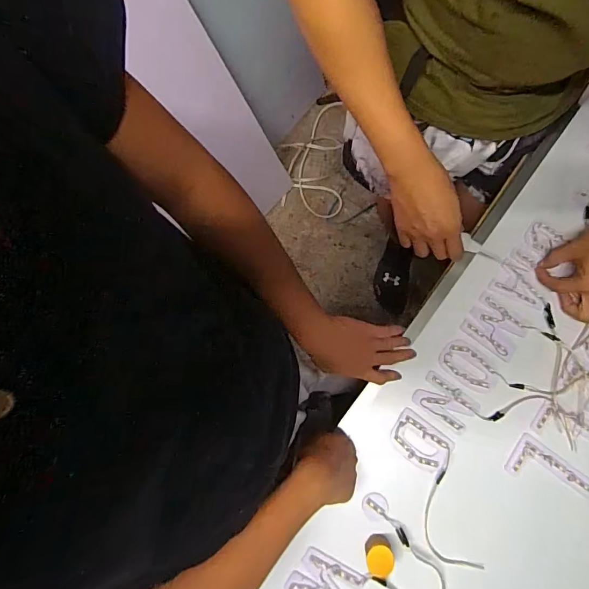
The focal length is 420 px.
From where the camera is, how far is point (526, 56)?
1.396ft

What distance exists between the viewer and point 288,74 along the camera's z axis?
1585 millimetres

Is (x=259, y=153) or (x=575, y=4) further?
(x=259, y=153)

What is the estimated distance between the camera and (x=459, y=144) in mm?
617

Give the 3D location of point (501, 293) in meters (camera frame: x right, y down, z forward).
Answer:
(0.308, -0.002, 0.584)

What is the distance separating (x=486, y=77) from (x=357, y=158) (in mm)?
323

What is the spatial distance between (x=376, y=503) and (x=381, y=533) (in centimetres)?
3.4

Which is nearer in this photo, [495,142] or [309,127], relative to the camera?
[495,142]

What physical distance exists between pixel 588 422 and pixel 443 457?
0.674 ft

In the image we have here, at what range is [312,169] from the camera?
1.536 metres

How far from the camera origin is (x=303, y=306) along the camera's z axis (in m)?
0.465

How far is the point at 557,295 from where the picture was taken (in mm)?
569

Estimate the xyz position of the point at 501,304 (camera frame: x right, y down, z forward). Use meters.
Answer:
(0.306, 0.014, 0.580)

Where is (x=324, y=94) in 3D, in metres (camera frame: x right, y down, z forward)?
(0.128, -0.780, 1.579)

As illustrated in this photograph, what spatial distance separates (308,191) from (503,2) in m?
1.172

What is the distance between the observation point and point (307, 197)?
1518 mm

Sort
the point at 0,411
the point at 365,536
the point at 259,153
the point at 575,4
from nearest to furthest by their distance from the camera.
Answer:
the point at 0,411 < the point at 575,4 < the point at 365,536 < the point at 259,153

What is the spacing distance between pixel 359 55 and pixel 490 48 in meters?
0.152

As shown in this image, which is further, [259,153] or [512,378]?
[259,153]

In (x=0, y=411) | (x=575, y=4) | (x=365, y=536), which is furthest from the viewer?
(x=365, y=536)

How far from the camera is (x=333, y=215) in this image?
149.5 centimetres

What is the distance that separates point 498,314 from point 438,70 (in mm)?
349

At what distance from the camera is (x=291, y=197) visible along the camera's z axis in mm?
1533
